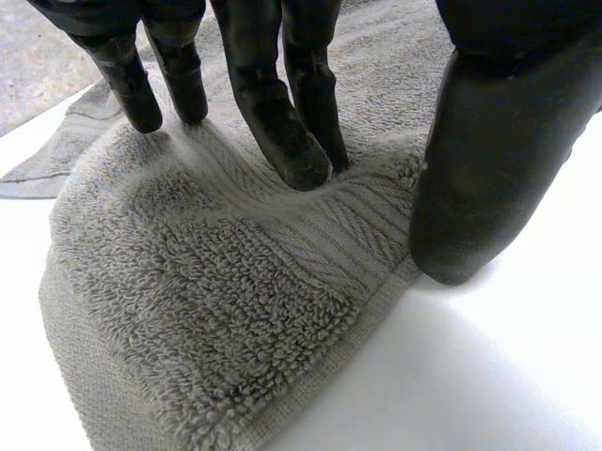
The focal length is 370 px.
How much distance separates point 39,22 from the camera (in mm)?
541

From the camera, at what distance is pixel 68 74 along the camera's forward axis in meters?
0.582

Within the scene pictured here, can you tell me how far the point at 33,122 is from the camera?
547 mm
